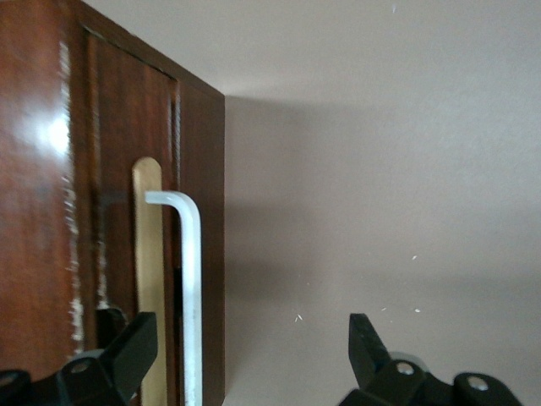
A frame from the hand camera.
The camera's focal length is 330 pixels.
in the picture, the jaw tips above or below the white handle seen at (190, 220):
Below.
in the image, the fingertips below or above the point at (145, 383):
Above.
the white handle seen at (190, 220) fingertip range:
7.6 centimeters.
